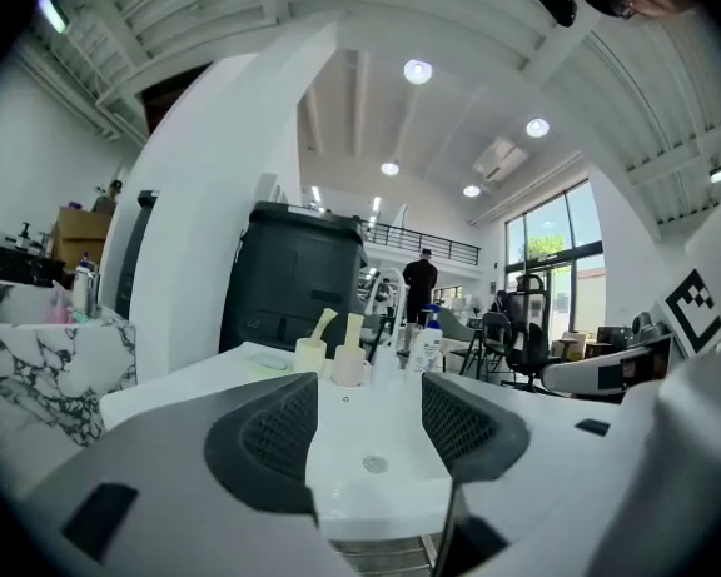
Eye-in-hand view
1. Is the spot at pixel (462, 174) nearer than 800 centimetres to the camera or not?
Yes
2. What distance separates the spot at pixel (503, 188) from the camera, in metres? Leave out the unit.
4.71
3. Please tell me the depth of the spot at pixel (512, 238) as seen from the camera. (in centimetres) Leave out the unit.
532
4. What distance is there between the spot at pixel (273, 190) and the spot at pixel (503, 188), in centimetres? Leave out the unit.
666
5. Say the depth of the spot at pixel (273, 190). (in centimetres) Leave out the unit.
180
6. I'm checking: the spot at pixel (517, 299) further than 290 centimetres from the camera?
No
